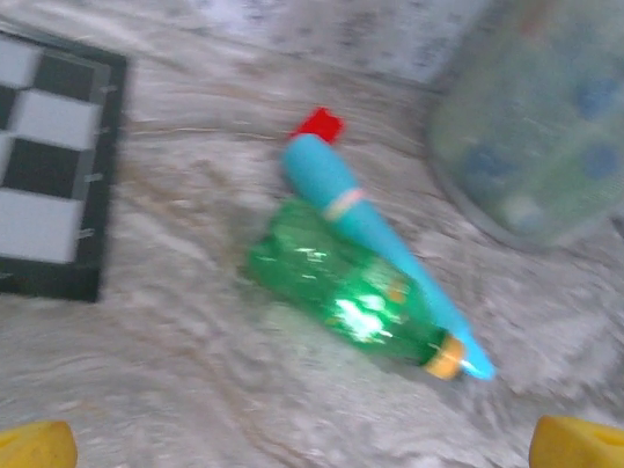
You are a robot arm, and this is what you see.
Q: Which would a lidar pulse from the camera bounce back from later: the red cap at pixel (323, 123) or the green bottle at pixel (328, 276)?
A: The red cap.
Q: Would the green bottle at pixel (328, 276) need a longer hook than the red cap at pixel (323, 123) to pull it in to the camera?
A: No.
